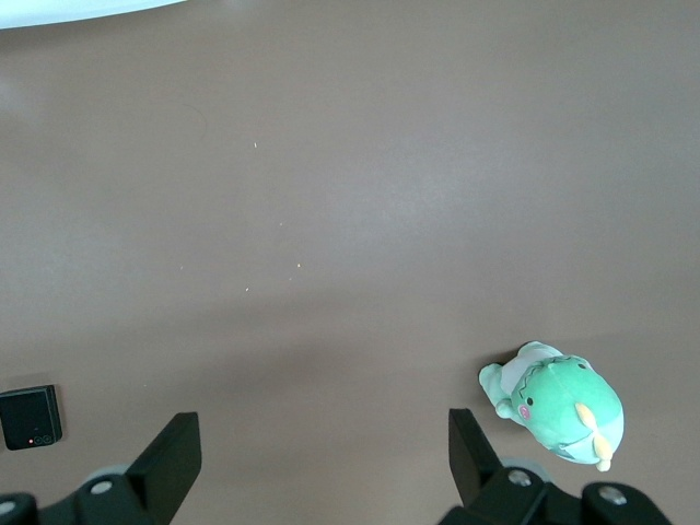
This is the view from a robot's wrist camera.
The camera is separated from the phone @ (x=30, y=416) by 60 centimeters.
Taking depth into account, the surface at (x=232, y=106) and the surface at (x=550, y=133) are 44 centimeters apart.
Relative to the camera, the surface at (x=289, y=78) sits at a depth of 58 centimeters.
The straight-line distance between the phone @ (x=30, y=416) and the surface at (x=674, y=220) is 95 centimeters.
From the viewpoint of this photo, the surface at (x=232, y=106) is 58 centimeters away.
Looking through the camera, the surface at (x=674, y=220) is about 59 centimeters away.
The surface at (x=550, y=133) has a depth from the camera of 58 centimeters.
